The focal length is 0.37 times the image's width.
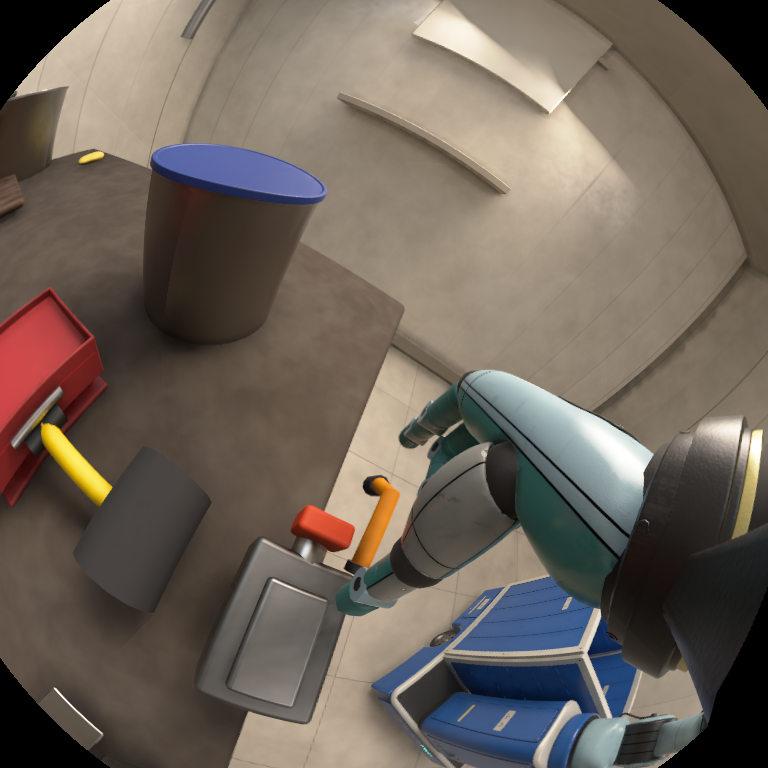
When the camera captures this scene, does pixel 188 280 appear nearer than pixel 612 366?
Yes

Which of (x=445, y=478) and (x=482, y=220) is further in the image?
(x=482, y=220)

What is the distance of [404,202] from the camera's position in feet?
4.198

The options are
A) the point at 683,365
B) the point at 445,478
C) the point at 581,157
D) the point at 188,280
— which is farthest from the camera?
the point at 683,365

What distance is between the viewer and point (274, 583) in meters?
0.139

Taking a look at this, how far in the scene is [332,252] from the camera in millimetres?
1543

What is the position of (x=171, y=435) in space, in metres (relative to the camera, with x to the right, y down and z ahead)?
(-0.218, 0.053, 0.231)

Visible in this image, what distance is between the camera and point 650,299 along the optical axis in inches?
45.80

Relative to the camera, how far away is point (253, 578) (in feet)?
0.457

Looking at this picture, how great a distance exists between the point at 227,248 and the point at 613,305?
6.253 ft

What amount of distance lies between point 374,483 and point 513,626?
86.4cm

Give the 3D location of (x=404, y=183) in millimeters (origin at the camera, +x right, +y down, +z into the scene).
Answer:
(106, -1034, 1212)

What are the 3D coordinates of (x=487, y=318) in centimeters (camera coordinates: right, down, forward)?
(61.7, -39.0, 158.8)

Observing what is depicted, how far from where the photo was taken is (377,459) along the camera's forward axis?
1253 mm

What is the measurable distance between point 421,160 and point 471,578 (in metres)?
2.048

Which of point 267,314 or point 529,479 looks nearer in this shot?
point 529,479

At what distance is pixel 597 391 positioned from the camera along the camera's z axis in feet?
5.484

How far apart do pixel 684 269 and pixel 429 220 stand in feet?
5.534

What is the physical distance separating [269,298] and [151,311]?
16.5 centimetres

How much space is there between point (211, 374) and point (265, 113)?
5.839 feet

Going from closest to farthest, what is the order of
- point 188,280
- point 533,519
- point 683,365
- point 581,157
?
point 533,519, point 188,280, point 581,157, point 683,365

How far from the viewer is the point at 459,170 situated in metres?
1.106

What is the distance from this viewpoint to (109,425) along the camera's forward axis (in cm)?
19.1
